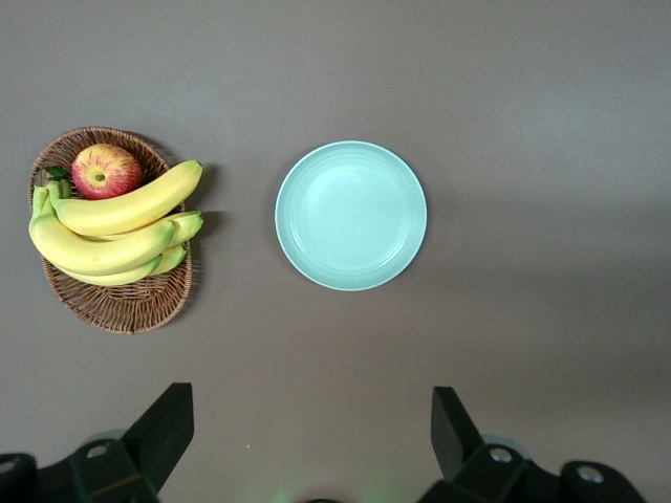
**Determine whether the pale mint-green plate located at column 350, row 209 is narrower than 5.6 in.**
No

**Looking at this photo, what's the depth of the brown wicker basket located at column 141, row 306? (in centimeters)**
58.4 cm

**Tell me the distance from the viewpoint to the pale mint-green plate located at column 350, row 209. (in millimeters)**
553 mm

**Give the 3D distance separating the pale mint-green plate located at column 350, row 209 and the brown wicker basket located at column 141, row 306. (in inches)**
13.1 in

